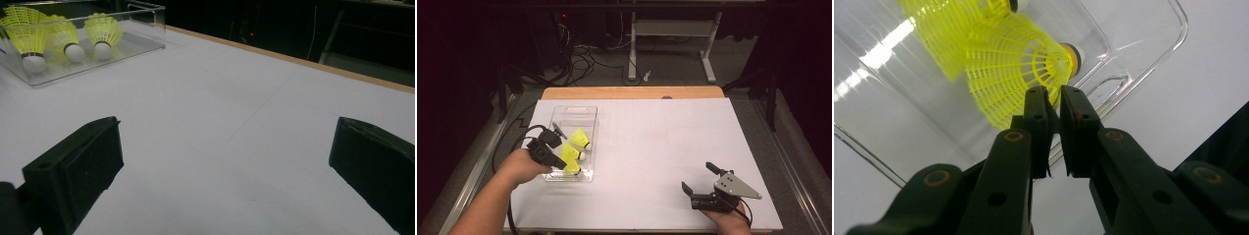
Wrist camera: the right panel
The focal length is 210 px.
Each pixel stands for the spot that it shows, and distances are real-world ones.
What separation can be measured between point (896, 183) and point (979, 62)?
119 millimetres

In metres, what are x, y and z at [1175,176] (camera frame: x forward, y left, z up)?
(0.065, -0.041, -0.018)

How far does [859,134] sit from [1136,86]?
8.98 inches

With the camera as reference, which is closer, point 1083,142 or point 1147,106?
point 1083,142

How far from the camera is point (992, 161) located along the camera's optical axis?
0.211 feet

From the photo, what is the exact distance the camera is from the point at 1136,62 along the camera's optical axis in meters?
0.187

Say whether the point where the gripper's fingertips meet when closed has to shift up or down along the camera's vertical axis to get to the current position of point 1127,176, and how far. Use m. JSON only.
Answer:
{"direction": "down", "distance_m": 0.021}

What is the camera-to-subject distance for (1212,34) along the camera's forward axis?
0.640ft

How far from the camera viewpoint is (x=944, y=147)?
0.171 metres

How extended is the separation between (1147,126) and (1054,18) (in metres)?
0.129

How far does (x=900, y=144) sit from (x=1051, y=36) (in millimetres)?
146

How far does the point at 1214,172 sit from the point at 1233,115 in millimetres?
248

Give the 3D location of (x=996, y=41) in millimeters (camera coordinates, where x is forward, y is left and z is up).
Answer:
(144, 31, 52)

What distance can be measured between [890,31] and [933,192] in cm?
15.0

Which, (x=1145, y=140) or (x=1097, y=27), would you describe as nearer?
(x=1097, y=27)

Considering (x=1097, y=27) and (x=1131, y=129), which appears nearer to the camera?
(x=1097, y=27)

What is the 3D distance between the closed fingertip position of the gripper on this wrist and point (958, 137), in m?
0.098

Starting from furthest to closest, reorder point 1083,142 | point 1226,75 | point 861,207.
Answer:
point 1226,75
point 861,207
point 1083,142

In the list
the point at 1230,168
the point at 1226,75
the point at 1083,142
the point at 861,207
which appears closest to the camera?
the point at 1083,142

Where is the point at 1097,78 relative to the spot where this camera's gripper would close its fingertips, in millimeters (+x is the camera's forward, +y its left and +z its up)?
(76, -44, 29)

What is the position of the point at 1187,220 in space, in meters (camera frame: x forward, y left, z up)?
(0.047, -0.032, -0.023)

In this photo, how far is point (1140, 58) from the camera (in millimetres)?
187

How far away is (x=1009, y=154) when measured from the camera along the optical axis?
6.8 centimetres

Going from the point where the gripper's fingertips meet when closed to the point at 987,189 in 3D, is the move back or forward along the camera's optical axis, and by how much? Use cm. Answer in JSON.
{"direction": "back", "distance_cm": 5.4}

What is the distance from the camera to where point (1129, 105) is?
0.193 metres

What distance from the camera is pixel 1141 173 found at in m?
0.060

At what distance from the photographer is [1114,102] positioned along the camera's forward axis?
0.190 meters
